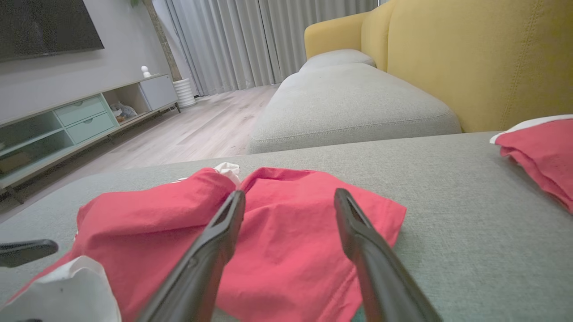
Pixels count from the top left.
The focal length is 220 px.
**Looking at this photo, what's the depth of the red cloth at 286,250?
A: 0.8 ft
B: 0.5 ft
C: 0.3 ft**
B

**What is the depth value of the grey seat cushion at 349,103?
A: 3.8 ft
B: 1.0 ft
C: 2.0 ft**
C

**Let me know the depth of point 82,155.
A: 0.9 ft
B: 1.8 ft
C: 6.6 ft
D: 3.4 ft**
C

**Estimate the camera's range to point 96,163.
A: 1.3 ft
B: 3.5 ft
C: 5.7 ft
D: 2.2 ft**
C

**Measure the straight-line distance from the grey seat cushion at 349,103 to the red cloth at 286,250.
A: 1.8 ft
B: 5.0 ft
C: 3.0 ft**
A

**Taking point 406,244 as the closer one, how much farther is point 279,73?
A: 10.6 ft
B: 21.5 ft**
A

